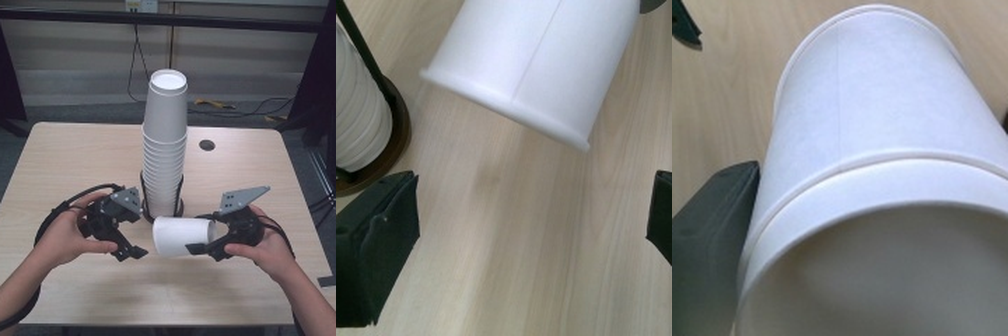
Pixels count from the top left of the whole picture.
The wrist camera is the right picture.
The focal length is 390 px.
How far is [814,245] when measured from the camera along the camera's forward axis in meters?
0.070

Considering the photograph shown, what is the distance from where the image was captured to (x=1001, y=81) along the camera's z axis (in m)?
0.281

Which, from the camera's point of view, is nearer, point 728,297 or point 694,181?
point 728,297

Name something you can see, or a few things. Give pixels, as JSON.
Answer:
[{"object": "cup", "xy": [896, 217]}]

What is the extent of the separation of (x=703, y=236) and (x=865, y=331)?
0.037 m

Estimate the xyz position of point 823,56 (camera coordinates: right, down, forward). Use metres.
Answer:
(-0.004, -0.030, 0.105)

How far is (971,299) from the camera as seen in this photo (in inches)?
2.89

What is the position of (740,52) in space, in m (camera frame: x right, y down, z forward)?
(-0.092, -0.108, 0.365)

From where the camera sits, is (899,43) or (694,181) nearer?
(899,43)

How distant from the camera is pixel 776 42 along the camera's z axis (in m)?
0.364

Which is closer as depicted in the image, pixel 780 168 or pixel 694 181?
pixel 780 168

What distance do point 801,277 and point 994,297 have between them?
0.121 feet

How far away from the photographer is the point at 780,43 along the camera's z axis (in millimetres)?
362

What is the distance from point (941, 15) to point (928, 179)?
1.061 feet

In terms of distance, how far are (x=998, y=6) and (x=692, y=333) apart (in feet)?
1.174

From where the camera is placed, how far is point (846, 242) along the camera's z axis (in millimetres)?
70

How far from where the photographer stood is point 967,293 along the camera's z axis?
2.88 inches

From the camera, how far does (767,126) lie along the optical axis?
298 mm
